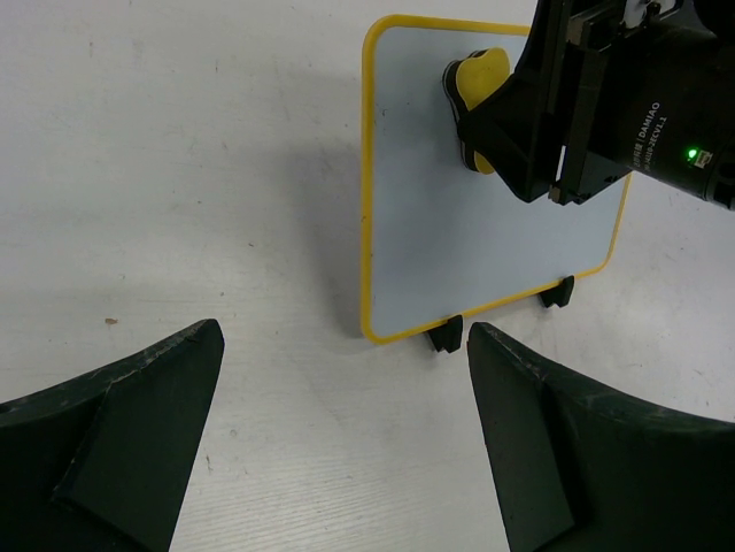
**Tell me which of the point at (x=693, y=122) and the point at (x=393, y=368) is more distant from the lens. Return JSON.**
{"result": "point at (x=393, y=368)"}

**What is the depth value of the point at (x=179, y=369)? I need it in cm. Return JSON.**
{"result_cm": 11.8}

**Which is closest to the camera between the point at (x=163, y=473) and the point at (x=618, y=345)? Return JSON.**
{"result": "point at (x=163, y=473)"}

